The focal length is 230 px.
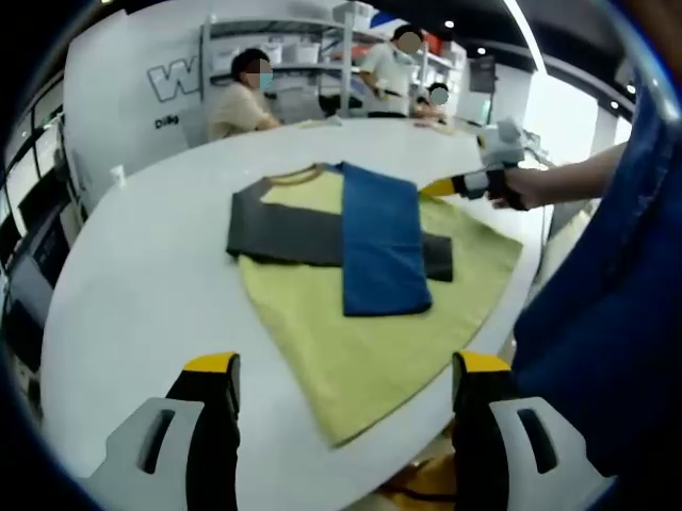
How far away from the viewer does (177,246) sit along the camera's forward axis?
0.902ft

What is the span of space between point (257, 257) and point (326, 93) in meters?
3.15

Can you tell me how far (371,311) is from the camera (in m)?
0.21

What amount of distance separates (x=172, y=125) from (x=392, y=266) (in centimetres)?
280.5

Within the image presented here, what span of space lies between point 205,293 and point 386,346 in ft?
0.66

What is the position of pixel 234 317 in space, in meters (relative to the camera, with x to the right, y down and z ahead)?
(-0.110, 0.060, 0.199)

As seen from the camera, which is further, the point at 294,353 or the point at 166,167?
the point at 166,167

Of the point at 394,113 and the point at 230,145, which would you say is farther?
the point at 394,113

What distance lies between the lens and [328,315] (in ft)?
0.68

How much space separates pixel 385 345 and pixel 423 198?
30.2 centimetres

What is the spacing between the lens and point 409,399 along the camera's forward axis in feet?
0.49

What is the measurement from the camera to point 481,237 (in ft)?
1.04

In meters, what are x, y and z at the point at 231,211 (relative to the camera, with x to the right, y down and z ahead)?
(-0.186, -0.074, 0.329)

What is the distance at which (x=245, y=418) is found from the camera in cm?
12.9

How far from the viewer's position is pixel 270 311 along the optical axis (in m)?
0.20

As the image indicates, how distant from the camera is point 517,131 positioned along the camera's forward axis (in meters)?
0.22

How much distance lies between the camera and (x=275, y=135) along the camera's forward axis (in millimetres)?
825

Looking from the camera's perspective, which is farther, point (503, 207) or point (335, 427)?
point (503, 207)

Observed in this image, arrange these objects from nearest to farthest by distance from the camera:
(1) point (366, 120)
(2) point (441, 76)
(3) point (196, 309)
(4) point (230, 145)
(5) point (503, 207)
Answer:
(3) point (196, 309)
(5) point (503, 207)
(4) point (230, 145)
(1) point (366, 120)
(2) point (441, 76)

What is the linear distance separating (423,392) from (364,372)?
0.05 metres

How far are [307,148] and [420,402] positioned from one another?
0.70 m

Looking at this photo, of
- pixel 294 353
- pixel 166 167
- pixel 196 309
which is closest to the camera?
pixel 294 353

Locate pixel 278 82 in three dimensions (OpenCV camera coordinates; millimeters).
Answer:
(-841, -2162, 2106)
